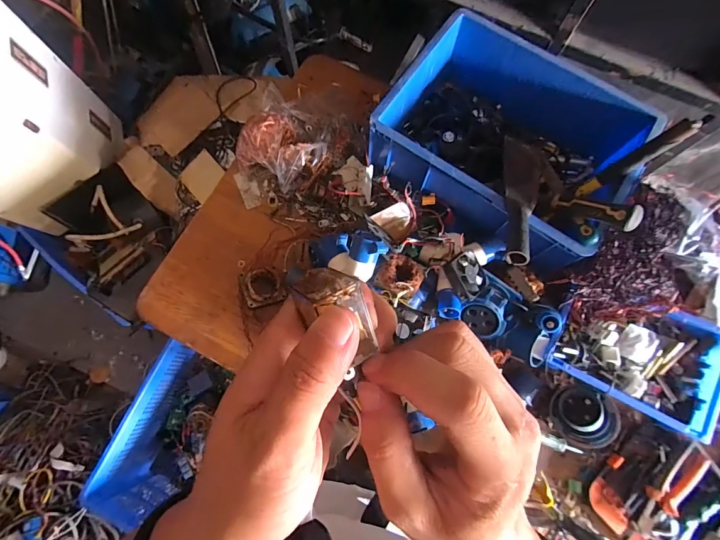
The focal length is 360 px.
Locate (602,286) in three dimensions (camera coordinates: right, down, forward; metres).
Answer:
(0.448, 0.030, 0.657)

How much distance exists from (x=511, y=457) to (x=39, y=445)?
1783 mm

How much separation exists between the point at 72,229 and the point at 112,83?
0.593 meters

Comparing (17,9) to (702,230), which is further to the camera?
(17,9)

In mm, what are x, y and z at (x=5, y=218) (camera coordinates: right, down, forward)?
(-1010, -147, 1013)

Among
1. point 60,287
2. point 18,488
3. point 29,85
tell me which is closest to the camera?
point 29,85

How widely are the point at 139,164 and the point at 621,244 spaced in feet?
4.407

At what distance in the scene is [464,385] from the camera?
0.406 ft

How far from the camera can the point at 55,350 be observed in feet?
5.175

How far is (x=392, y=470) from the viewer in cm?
14.4

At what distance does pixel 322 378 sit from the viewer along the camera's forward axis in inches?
4.80

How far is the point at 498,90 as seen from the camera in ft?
2.853

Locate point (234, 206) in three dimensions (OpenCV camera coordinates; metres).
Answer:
(-0.302, -0.152, 0.852)

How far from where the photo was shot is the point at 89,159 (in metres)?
1.084

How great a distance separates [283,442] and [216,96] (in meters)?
1.363

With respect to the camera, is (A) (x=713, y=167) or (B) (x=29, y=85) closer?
(B) (x=29, y=85)

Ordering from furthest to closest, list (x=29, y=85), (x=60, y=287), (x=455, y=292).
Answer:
(x=60, y=287) → (x=29, y=85) → (x=455, y=292)

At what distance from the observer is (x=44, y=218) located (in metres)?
1.094

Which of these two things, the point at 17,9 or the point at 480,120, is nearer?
the point at 480,120

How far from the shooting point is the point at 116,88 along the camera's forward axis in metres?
1.357

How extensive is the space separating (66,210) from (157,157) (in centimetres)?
32.0

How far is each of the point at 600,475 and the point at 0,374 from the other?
1.994 metres

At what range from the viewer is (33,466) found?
125.7 cm
